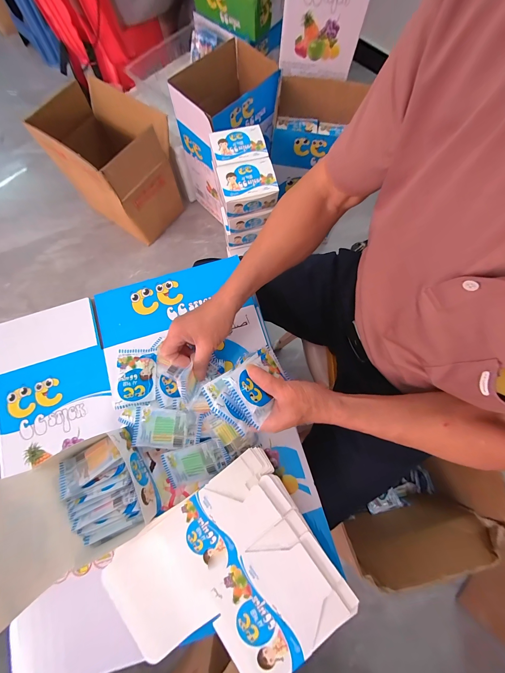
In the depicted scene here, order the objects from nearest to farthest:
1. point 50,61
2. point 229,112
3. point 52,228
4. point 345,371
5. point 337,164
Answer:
point 337,164, point 345,371, point 229,112, point 52,228, point 50,61

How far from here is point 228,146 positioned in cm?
67.2

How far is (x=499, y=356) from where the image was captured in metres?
0.205

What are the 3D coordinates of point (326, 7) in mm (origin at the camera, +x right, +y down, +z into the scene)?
(192, -854, 661)

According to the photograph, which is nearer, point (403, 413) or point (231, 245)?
point (403, 413)

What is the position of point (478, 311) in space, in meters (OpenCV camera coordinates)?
(0.190, -0.021, 0.215)

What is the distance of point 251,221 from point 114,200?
530mm

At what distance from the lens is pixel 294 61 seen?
78.3cm

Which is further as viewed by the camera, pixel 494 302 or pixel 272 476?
pixel 272 476

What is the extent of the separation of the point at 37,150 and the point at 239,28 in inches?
38.72

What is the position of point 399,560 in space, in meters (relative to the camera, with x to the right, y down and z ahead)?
(0.331, 0.507, 0.575)

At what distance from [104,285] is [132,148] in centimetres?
52.4

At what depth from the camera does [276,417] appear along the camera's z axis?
1.161ft

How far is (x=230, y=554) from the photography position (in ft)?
1.164

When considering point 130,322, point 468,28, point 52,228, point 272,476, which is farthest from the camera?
point 52,228

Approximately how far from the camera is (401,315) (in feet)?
1.004

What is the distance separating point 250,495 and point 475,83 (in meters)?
0.479

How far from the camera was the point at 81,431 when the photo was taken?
443 mm

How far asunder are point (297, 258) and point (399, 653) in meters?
1.192

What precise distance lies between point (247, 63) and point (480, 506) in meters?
1.597

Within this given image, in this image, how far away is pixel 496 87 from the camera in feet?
0.552

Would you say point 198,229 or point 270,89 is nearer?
point 270,89

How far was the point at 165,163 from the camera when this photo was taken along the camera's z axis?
97.1 centimetres
